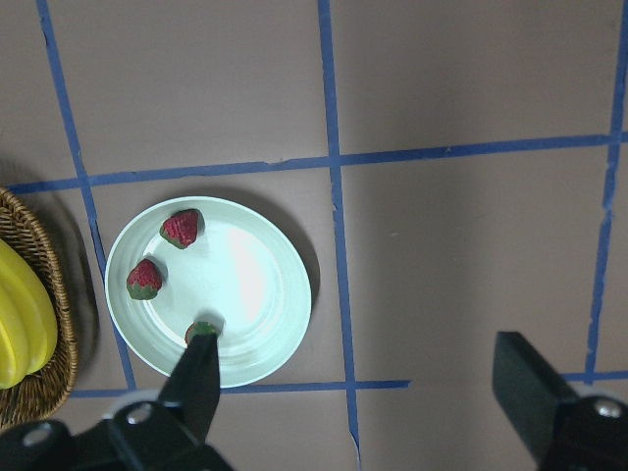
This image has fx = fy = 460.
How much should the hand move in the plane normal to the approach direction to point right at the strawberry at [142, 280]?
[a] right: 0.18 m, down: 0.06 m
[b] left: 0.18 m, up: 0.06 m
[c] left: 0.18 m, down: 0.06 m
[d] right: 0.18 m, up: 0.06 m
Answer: c
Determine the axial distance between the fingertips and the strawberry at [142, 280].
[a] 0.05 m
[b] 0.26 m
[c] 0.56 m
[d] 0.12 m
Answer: b
